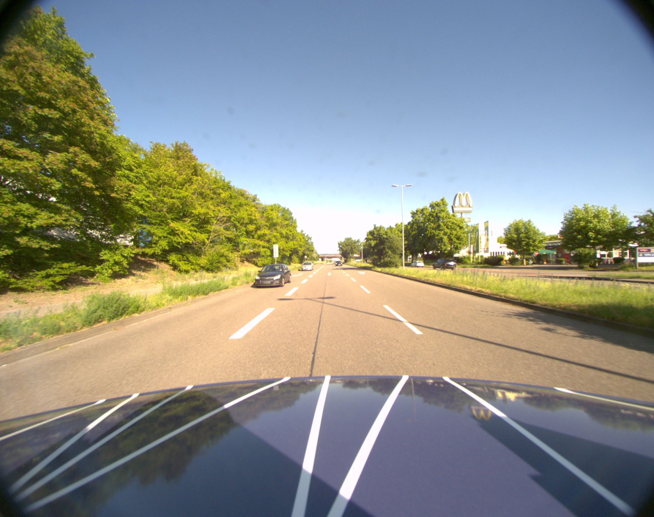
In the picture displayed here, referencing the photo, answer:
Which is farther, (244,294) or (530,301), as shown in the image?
(244,294)

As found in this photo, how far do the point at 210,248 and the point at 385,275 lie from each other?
1746 centimetres

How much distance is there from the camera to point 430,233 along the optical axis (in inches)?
2158

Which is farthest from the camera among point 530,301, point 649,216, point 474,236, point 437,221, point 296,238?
point 474,236

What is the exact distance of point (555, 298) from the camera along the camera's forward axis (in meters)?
6.86

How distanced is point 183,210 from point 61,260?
957 cm

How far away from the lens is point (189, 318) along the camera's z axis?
7.23 meters

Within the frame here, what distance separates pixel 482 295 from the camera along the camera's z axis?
8.75m

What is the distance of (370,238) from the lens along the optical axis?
32674mm

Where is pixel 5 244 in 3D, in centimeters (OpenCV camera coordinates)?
(-1046, -53, 745)

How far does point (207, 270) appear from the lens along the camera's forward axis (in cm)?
2060

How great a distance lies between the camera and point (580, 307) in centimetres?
570

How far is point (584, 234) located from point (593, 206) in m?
3.56

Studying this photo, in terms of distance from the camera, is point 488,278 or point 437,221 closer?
point 488,278

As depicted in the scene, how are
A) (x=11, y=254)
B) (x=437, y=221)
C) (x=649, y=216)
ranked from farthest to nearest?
(x=437, y=221), (x=649, y=216), (x=11, y=254)

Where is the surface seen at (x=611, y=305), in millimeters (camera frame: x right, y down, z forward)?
(7047, 1098, 5713)

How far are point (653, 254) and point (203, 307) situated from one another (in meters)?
41.1

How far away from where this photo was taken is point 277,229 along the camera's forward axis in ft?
127

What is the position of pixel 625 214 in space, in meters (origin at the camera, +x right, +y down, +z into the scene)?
(34.86, -5.44, 26.90)

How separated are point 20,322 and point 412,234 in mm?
71886

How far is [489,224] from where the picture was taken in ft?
155

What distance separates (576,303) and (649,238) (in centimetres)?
3414

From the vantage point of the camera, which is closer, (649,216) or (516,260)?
(649,216)
